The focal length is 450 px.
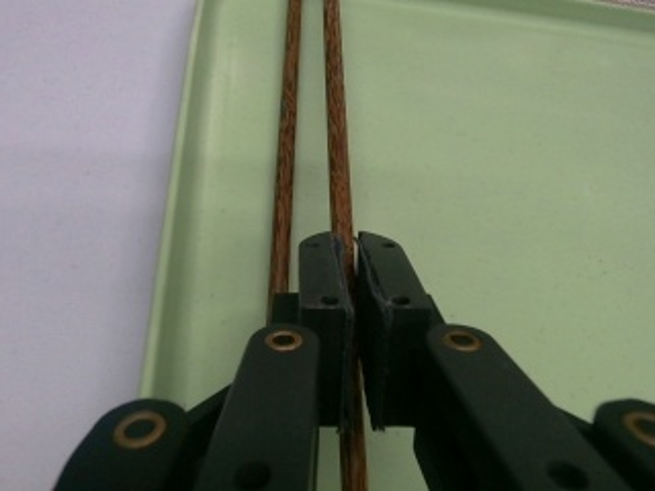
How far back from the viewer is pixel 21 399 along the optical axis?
3.89 inches

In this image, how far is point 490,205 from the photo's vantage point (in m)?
0.164

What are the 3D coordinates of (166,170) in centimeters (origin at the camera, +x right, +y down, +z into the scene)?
(-5.3, -2.5, 14.3)

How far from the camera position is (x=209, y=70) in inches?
6.67

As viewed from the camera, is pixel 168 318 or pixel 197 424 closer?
pixel 197 424

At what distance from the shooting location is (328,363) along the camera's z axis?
3.11 inches

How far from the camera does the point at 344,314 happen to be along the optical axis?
0.078 m

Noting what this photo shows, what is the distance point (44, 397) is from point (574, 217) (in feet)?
0.588

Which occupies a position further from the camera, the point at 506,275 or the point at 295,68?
the point at 295,68

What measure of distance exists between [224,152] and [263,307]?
0.193 feet

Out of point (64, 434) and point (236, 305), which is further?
point (236, 305)

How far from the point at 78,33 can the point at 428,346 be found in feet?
0.599

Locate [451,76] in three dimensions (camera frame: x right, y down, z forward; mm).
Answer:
(55, -76, 202)

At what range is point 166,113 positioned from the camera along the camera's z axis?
157 mm

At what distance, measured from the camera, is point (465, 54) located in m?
0.215

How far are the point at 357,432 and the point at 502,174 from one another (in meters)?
0.124

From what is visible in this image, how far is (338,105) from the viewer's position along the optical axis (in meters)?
0.172

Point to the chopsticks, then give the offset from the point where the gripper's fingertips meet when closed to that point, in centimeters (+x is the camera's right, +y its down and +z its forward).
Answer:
(336, 144), offset (0.0, -4.4, 4.7)
